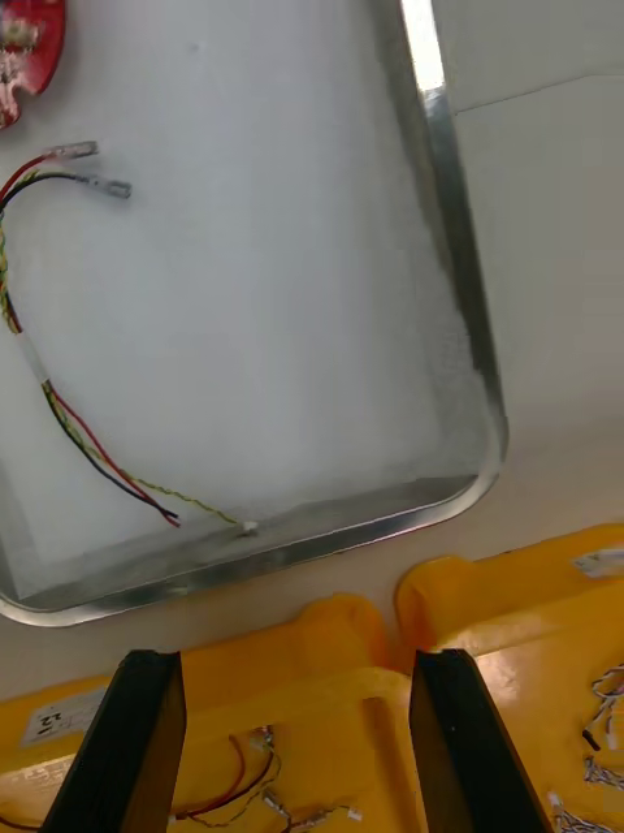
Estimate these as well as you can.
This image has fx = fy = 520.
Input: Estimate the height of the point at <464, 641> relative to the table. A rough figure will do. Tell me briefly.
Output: Its height is 6 centimetres.
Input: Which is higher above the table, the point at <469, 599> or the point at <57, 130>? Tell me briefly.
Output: The point at <469, 599> is higher.
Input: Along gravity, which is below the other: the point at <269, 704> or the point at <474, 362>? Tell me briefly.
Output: It's the point at <474, 362>.
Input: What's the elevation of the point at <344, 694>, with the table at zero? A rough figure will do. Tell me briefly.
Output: Its height is 6 centimetres.
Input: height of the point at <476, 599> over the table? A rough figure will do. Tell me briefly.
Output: Its height is 4 centimetres.
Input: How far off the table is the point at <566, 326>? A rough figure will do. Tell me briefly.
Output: Its height is 0 centimetres.
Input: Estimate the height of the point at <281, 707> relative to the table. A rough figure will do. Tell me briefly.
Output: Its height is 6 centimetres.
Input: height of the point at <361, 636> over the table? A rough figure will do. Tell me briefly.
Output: Its height is 2 centimetres.
